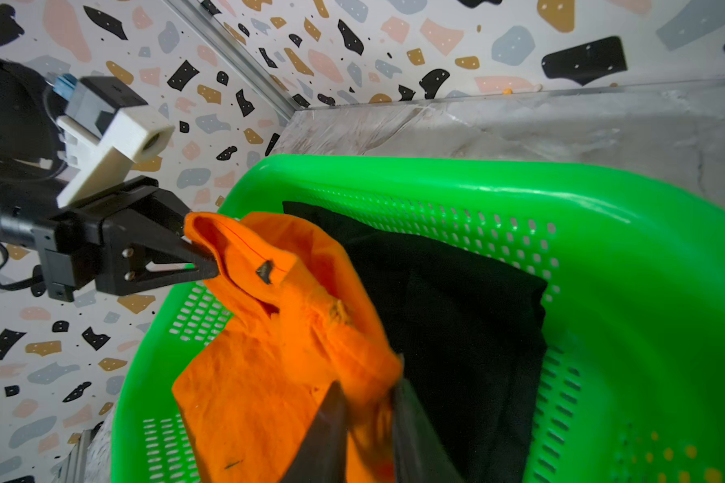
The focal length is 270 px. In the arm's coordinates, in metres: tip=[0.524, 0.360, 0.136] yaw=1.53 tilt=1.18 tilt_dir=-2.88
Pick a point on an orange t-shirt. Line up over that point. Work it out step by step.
Orange t-shirt: at (269, 348)
Going straight down, the gripper lands at: (458, 412)
Offset right in the picture ≈ -0.152 m
Offset up in the picture ≈ 0.050 m
Picture right, in the arm's axes = (cos(yaw), sin(yaw)) = (cos(1.53), sin(1.53)) = (0.041, 0.999)
Picture up, in the arm's axes = (-sin(yaw), cos(yaw)) = (-0.999, 0.041)
Move = offset right · picture right + offset up · picture up = -0.152 · (0.041, 0.999) + 0.050 · (-0.999, 0.041) = (-0.056, -0.150) m
Goal = tip + move = (0.524, 0.360) + (-0.056, -0.150) = (0.468, 0.210) m
Length of the move = √((-0.056)² + (-0.150)²) = 0.160 m
Lined up before the move (within 0.02 m)? 0.160 ≥ 0.02, so no
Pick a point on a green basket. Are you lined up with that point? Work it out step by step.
Green basket: at (652, 266)
Going straight down, the gripper lands at: (458, 412)
Offset right in the picture ≈ 0.091 m
Offset up in the picture ≈ 0.031 m
Picture right, in the arm's axes = (cos(yaw), sin(yaw)) = (cos(1.53), sin(1.53)) = (0.041, 0.999)
Picture up, in the arm's axes = (-sin(yaw), cos(yaw)) = (-0.999, 0.041)
Move = offset right · picture right + offset up · picture up = 0.091 · (0.041, 0.999) + 0.031 · (-0.999, 0.041) = (-0.027, 0.092) m
Goal = tip + move = (0.524, 0.360) + (-0.027, 0.092) = (0.497, 0.452) m
Length of the move = √((-0.027)² + 0.092²) = 0.096 m
Lined up (within 0.02 m)? 0.096 ≥ 0.02, so no
